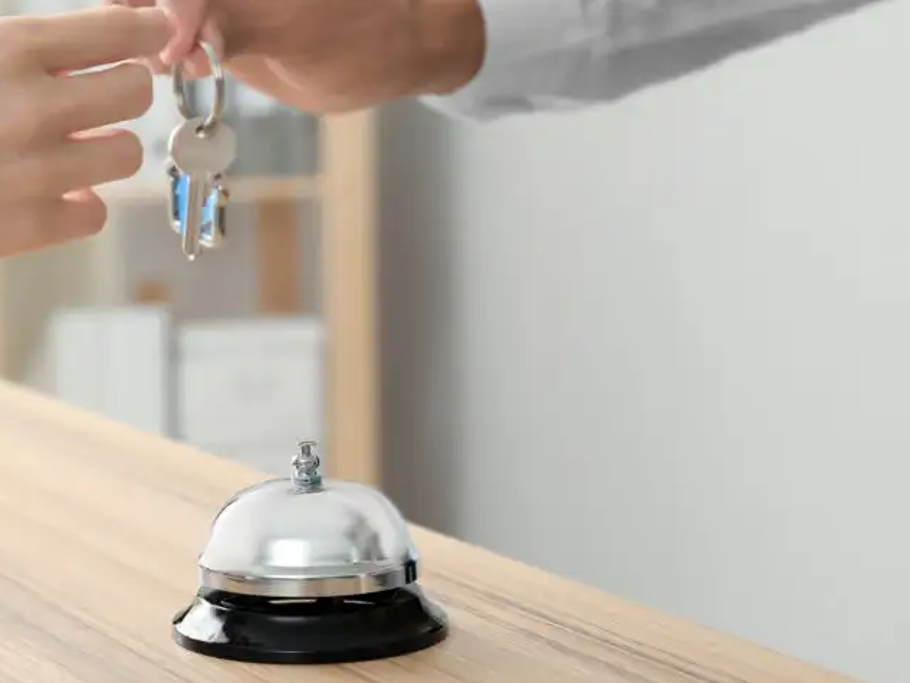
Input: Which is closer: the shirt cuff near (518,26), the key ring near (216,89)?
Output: I'd say the key ring.
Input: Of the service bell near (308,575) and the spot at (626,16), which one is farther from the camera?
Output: That's the spot at (626,16).
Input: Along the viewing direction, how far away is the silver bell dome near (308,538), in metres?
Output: About 0.849m from the camera.
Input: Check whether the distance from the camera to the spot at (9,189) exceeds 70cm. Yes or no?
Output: Yes.
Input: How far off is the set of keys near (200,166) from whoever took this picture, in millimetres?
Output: Maybe 944mm.
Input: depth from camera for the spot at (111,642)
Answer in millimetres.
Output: Roughly 873mm from the viewpoint.
